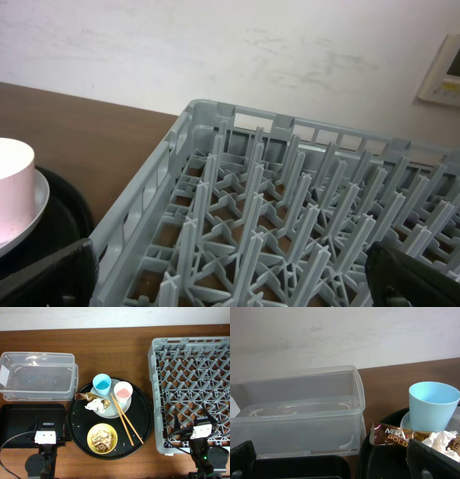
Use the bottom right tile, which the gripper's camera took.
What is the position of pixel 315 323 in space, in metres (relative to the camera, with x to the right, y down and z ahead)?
(-0.103, -0.242, 0.533)

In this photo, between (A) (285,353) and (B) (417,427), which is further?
(A) (285,353)

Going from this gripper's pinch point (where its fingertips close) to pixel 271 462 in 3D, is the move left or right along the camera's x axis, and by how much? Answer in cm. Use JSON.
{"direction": "left", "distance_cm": 11.7}

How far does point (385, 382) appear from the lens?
1.712 feet

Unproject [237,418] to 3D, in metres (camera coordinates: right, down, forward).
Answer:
(-0.174, 0.041, 0.235)

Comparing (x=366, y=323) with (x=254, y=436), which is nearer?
(x=254, y=436)

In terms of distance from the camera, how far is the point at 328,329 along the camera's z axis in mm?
547

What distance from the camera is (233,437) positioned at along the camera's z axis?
0.866 ft

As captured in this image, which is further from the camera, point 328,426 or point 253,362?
point 253,362

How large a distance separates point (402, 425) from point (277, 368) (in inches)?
19.67

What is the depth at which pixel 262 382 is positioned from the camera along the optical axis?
396mm

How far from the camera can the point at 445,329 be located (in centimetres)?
58.9

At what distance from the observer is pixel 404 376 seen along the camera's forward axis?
21.43 inches

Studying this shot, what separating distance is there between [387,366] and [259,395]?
472mm

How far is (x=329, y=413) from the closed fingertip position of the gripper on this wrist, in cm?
14.3

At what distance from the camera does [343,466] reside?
0.250 metres

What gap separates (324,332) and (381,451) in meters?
0.440

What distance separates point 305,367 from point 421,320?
0.452 metres

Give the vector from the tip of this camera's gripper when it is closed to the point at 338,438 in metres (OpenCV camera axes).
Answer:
(-0.003, 0.047, 0.179)

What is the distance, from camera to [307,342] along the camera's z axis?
1.839 ft

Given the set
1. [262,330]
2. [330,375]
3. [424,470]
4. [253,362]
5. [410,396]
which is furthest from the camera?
[253,362]

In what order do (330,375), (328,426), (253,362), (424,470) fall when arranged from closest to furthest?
1. (424,470)
2. (328,426)
3. (330,375)
4. (253,362)

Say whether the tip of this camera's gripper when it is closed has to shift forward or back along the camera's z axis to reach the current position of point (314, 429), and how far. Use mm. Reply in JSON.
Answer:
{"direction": "forward", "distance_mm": 162}

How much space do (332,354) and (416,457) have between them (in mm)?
543

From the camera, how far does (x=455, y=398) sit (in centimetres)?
27.3

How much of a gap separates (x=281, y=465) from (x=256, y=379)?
0.814ft

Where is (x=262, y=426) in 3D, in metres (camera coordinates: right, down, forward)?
(-0.138, 0.056, 0.248)
